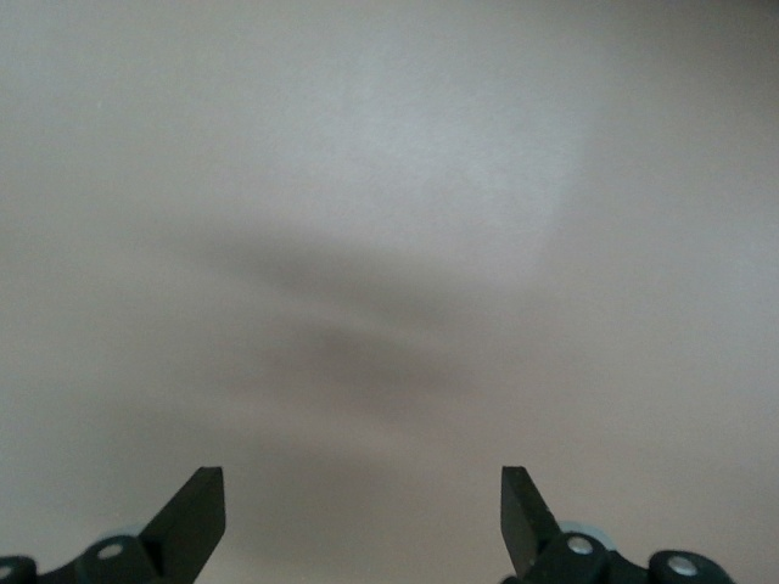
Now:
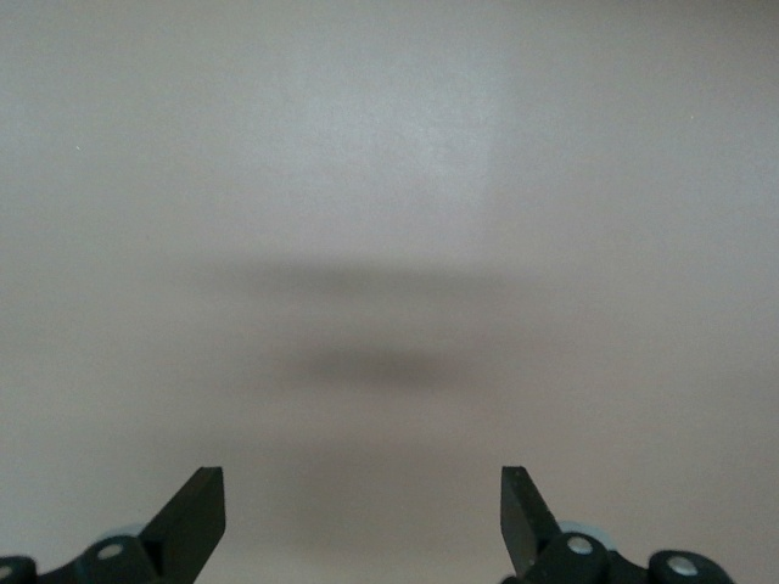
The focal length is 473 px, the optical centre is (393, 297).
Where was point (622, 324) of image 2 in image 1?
[646, 426]
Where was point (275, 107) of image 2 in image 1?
[333, 110]
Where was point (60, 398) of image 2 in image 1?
[11, 373]
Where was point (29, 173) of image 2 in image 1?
[36, 116]
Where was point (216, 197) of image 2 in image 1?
[242, 193]
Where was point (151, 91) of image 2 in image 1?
[198, 59]
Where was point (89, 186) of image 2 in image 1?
[102, 147]
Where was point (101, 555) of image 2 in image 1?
on the gripper
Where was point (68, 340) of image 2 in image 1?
[37, 311]
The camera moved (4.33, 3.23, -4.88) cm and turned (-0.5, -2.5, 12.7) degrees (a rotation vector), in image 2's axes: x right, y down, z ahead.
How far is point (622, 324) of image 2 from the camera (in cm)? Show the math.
In image 1: (646, 426)
Lens distortion: small
With the camera's turn undone = (646, 426) rotated by (0.5, 2.5, -12.7) degrees = (695, 362)
Shift in x = 695 - 622 = 73 px
Pixels from centre = 695 - 393 = 302 px
Depth = (focal length * move right - pixels from centre * move ahead) / shift = (473 * 4.33 - 302 * (-4.88)) / 73 = (2048.09 - (-1473.76)) / 73 = 3521.85 / 73 = 48.2 cm
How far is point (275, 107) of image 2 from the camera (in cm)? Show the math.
In image 1: (333, 110)
Lens distortion: small
With the camera's turn undone = (333, 110) rotated by (0.5, 2.5, -12.7) degrees = (314, 122)
Shift in x = 314 - 275 = 39 px
Pixels from centre = 314 - 393 = -79 px
Depth = (focal length * move right - pixels from centre * move ahead) / shift = (473 * 4.33 - (-79) * (-4.88)) / 39 = (2048.09 - 385.52) / 39 = 1662.57 / 39 = 42.6 cm
